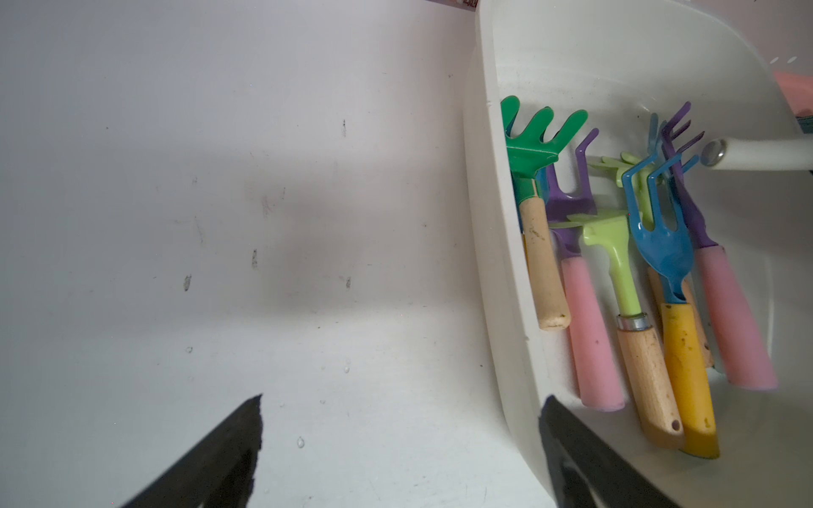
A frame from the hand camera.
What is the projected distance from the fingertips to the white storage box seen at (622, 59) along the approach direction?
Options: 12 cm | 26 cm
26 cm
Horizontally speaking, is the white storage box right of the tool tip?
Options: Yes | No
Yes
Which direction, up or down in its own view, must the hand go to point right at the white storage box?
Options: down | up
up
